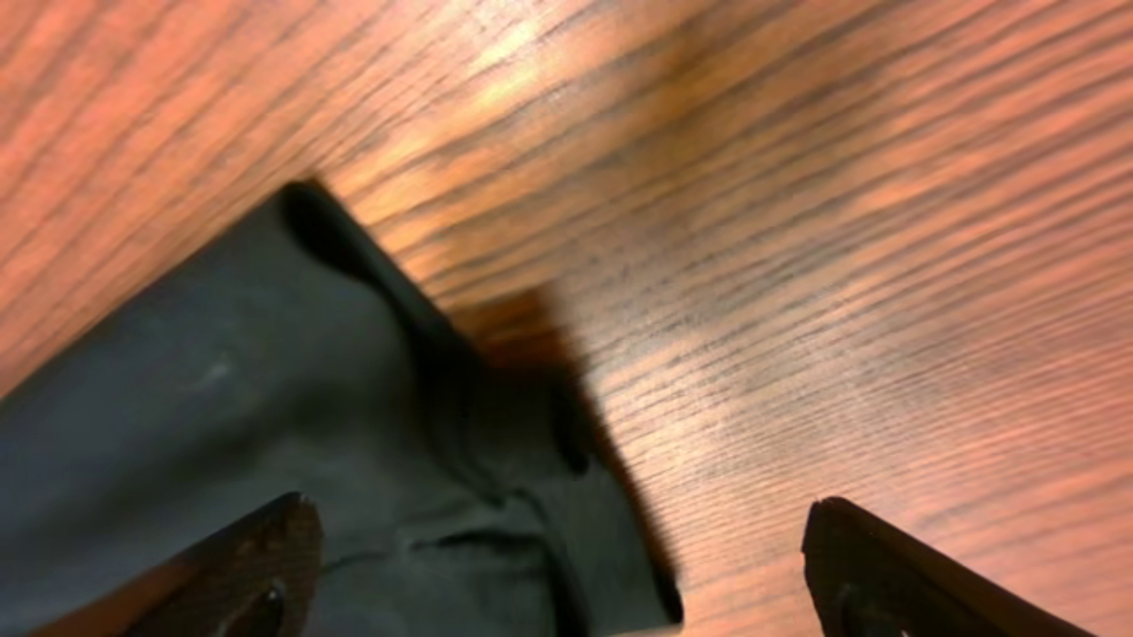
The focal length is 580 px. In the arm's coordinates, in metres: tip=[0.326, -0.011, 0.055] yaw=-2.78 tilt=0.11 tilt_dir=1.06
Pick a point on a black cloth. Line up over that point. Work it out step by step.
Black cloth: at (277, 377)
Spot straight below the gripper: (583, 335)
Offset right in the image ≈ -0.090 m
Offset up in the image ≈ -0.020 m
Image right, in the arm's axes = (cos(yaw), sin(yaw)) = (cos(-2.78), sin(-2.78)) = (-0.935, -0.354)
Image up, in the arm's axes = (-sin(yaw), cos(yaw)) = (0.354, -0.935)
Move = offset right × image right + offset up × image up = -0.090 × (-0.935, -0.354) + (-0.020) × (0.354, -0.935) = (0.077, 0.051) m
New position = tip + move = (0.326, -0.011) + (0.077, 0.051) = (0.403, 0.040) m
Length of the move = √(0.077² + 0.051²) = 0.092 m
Lined up to begin with (within 0.02 m)? 0.092 ≥ 0.02, so no
